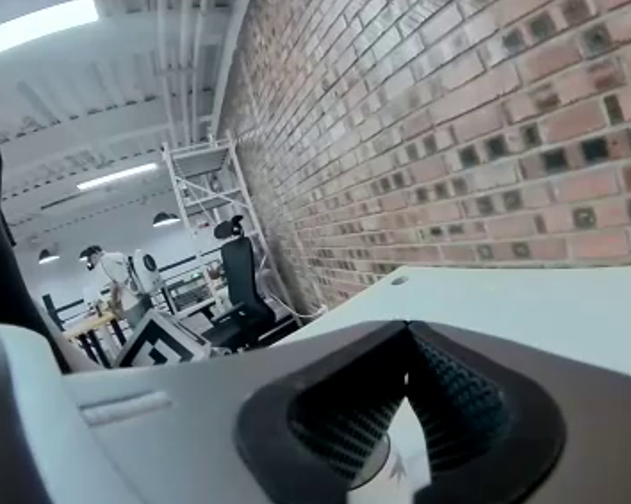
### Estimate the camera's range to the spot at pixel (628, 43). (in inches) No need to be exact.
5 inches

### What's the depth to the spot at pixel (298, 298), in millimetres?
2461 millimetres

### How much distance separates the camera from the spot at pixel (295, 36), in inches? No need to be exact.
37 inches

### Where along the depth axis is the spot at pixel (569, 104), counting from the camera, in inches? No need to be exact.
10 inches

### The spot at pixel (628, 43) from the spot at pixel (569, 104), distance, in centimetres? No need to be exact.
14 centimetres

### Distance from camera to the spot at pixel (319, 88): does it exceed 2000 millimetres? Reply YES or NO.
NO

